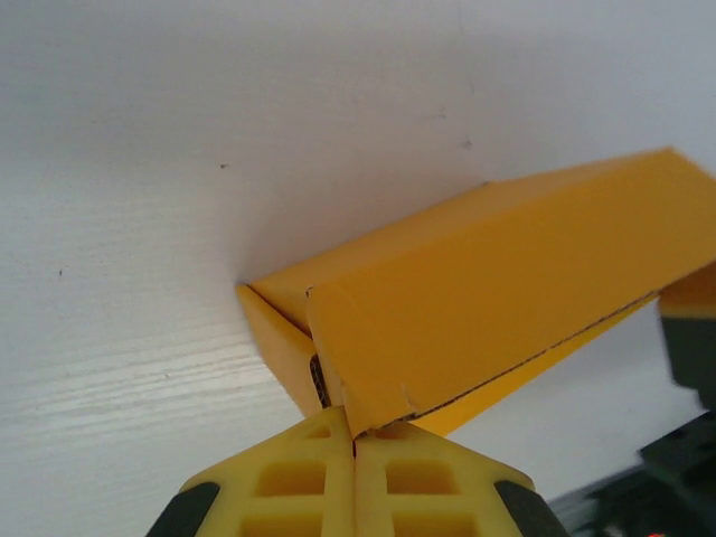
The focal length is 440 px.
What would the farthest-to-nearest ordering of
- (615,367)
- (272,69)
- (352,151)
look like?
(615,367) → (352,151) → (272,69)

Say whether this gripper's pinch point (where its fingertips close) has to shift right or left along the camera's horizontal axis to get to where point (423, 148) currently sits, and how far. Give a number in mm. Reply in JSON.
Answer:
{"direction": "right", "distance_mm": 33}

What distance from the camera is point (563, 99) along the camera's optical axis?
255 millimetres

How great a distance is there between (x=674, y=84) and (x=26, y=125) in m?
0.37

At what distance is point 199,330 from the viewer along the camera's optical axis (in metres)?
0.19

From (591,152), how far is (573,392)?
170 mm

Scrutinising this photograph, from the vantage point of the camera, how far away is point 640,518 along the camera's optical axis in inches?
14.75

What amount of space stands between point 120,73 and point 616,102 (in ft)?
0.92

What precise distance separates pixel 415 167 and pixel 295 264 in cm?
7.8

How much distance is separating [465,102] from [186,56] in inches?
5.35

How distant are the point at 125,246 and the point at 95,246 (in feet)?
0.03

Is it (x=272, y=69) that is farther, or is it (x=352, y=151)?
(x=352, y=151)

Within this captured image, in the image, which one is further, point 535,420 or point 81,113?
point 535,420

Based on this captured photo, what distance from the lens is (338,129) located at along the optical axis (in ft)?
0.65

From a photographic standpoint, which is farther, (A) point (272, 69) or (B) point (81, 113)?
(A) point (272, 69)

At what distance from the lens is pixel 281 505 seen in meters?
0.06

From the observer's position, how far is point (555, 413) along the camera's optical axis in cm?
31.6

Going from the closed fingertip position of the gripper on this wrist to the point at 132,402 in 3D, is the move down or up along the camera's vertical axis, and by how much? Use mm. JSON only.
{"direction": "down", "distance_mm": 22}

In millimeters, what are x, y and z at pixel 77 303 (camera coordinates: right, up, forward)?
(-107, -14, 168)

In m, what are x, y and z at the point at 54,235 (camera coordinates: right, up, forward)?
(-0.110, 0.012, 0.160)

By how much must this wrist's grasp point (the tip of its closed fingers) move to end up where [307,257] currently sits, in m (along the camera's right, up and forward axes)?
(-0.024, 0.040, 0.112)

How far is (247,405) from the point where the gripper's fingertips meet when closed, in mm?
130

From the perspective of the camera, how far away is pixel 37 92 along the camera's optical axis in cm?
14.9

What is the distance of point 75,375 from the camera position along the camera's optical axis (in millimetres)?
173

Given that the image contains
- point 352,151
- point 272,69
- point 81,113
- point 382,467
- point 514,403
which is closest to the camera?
point 382,467

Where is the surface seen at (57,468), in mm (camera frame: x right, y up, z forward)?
(-121, -81, 177)

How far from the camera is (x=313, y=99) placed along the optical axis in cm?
19.1
